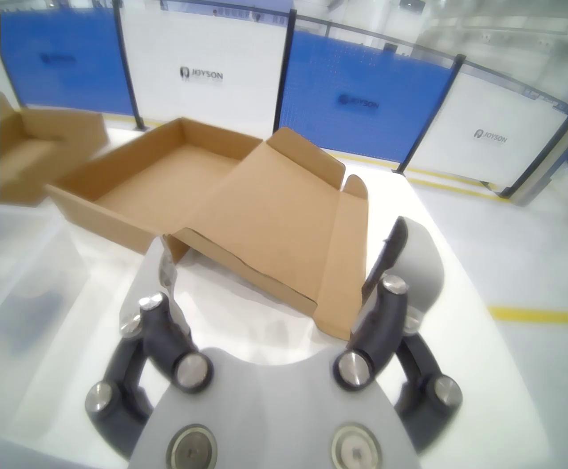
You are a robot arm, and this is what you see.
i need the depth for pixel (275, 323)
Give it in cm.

Somewhere near 26.5 cm.

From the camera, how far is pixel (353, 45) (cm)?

It's roughly 170.5 cm from the lens.

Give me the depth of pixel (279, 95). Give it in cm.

Roughly 201.9 cm.

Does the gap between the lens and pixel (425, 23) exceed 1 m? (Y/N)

Y.

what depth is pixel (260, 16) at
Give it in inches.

That's 64.0 in.

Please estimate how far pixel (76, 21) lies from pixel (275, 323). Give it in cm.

I'd say 298.4 cm.

